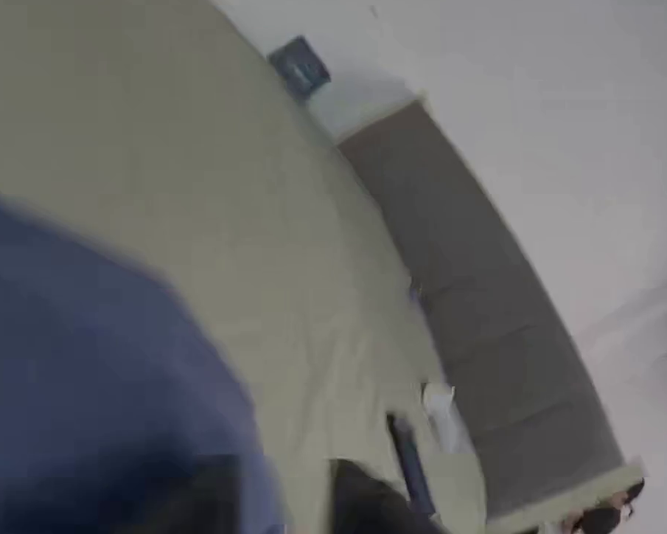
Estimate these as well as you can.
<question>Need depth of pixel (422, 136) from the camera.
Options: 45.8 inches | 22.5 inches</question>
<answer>45.8 inches</answer>
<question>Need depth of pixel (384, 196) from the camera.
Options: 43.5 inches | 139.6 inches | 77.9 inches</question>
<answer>43.5 inches</answer>
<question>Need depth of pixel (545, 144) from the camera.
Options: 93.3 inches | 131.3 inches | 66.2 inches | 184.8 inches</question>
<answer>66.2 inches</answer>
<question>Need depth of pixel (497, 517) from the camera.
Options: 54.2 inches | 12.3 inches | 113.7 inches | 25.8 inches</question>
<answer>25.8 inches</answer>
